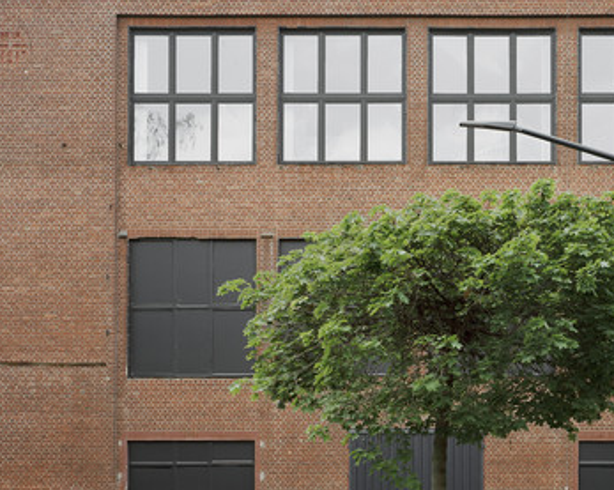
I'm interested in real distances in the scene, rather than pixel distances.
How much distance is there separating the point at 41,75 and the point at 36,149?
1627mm

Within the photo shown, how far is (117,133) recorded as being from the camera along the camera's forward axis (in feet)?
106

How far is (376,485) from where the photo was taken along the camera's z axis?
3174 centimetres

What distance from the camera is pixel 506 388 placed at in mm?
11890

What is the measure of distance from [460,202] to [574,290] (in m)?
1.17

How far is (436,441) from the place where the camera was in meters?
12.2

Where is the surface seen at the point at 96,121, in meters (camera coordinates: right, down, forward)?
(-4.51, -2.67, 32.07)

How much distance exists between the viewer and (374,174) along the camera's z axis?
31714mm

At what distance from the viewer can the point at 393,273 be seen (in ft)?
38.5

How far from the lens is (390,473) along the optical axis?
12.4 meters

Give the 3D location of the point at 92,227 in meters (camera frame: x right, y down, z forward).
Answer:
(-4.56, -0.39, 31.94)

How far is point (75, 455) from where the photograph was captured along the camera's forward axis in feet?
104

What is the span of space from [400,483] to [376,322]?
1.51m

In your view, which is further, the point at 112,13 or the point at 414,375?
the point at 112,13

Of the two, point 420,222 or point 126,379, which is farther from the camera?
point 126,379

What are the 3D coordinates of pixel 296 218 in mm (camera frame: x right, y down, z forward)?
(-223, -573, 31735)

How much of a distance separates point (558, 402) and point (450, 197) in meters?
1.96

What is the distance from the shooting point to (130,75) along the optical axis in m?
32.5

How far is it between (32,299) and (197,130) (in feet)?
16.5

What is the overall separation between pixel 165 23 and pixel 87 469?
32.0 feet

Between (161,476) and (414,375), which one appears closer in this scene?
(414,375)
